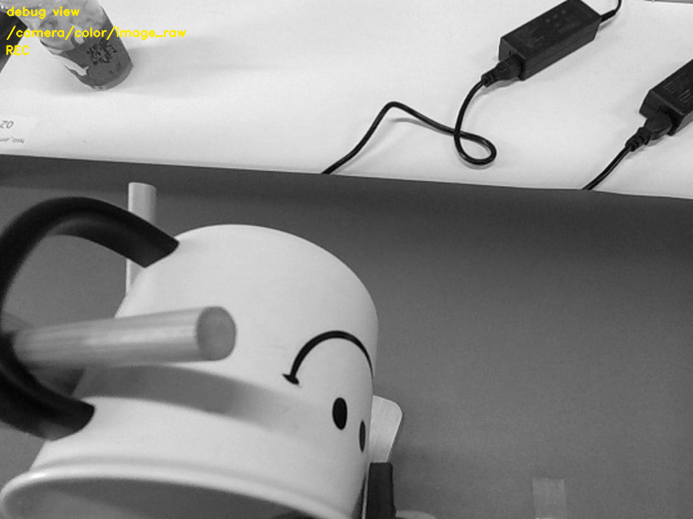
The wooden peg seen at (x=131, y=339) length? 4.9 centimetres end to end.
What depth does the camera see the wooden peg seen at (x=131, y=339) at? Roughly 10.3 centimetres.
